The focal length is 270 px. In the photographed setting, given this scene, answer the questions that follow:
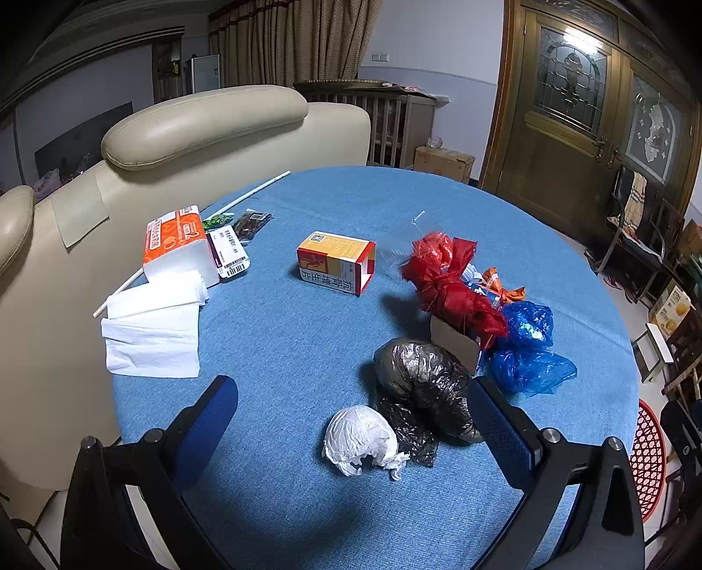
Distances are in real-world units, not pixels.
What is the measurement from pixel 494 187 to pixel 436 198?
2189 mm

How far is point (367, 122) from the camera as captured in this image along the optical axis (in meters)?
0.835

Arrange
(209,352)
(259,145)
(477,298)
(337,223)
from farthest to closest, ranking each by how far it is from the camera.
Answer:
(259,145)
(337,223)
(209,352)
(477,298)

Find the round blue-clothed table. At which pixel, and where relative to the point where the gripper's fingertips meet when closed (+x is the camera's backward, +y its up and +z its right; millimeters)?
[307, 350], offset (-129, -14, -41)

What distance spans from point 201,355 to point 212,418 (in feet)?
0.647

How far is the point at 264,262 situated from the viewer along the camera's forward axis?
0.360 m

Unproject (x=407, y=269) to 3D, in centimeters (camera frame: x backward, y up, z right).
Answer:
(-27.4, 3.2, 6.0)

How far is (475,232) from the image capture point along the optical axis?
17.83 inches

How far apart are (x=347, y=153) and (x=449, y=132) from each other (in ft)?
6.257

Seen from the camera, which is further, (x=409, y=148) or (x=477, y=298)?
(x=409, y=148)

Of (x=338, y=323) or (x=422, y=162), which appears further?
(x=422, y=162)

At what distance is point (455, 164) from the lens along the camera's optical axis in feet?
6.074

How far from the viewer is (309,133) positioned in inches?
25.84

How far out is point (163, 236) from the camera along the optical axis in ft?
0.908

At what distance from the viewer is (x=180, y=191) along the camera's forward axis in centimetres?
44.6

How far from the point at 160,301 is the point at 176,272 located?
0.128 feet

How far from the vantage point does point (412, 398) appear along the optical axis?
0.661 ft

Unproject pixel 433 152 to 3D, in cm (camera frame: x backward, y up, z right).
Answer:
(-192.9, 123.2, 70.1)
